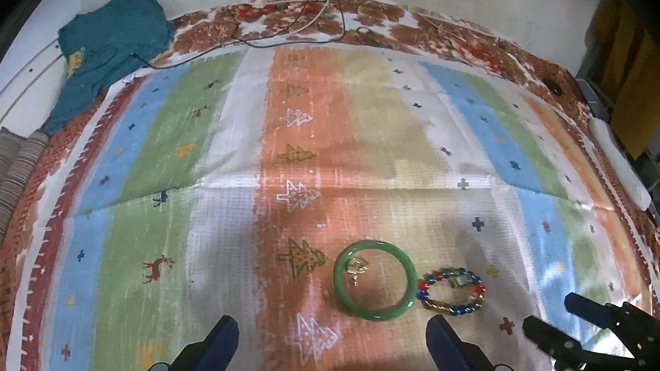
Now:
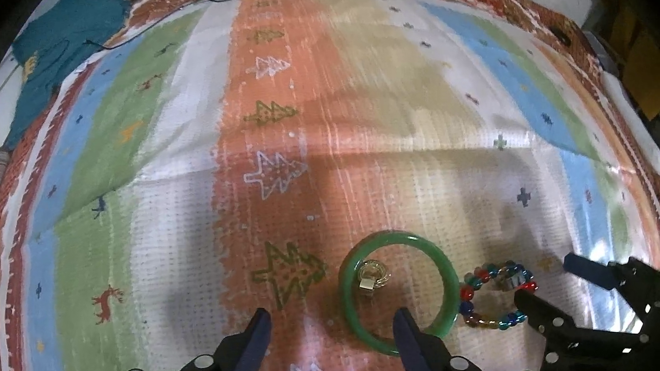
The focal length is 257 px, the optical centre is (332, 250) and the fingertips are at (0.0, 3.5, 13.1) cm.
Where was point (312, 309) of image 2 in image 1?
[315, 281]
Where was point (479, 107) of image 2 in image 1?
[450, 157]
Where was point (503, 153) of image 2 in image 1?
[464, 192]
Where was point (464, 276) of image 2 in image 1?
[423, 275]
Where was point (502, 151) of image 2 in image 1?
[464, 191]
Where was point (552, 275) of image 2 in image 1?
[499, 281]
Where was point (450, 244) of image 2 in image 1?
[414, 252]
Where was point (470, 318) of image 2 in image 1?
[425, 302]
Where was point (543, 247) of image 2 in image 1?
[492, 260]
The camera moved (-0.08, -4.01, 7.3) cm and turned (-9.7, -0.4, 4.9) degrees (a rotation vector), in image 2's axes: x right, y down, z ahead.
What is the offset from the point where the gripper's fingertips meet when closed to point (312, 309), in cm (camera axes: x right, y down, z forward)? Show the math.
Match in image 1: (315, 281)
Lens distortion: small
With the camera's turn undone = (315, 281) rotated by (9.7, 0.4, -4.9) degrees = (318, 239)
Disparity in y = 239 - 309 = -70 px
Pixels from centre = 239 - 250 = -11 px
Depth = (focal length * move down - pixels from centre * move ahead) / disparity = (257 * (-4.01) - (-11) * 7.3) / (-70) = (-1030.57 - (-80.3)) / (-70) = -950.27 / (-70) = 13.6 cm
Right of the camera = (x - centre x) * depth / focal length = (312 - 332) * 13.6 / 257 = -1.1 cm
Down from the camera = (y - centre y) * depth / focal length = (309 - 250) * 13.6 / 257 = 3.1 cm
From the fingertips = (right, down, depth) - fingertips = (-1.1, 3.1, 13.6) - (0.0, 3.5, 13.1) = (-1.1, -0.4, 0.5) cm
Is that point where the fingertips would close? maybe
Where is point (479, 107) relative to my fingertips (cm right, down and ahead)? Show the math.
Match in image 1: (450, 157)
Lens distortion: too large to triangulate
Depth ≈ 19.0 cm
Right of the camera ≈ 14.2 cm
Down from the camera ≈ -13.9 cm
From the fingertips = (right, down, depth) - fingertips = (14.2, -13.9, 19.0) - (0.0, 3.5, 13.1) = (14.2, -17.4, 5.9) cm
Is that point where the fingertips would close? no
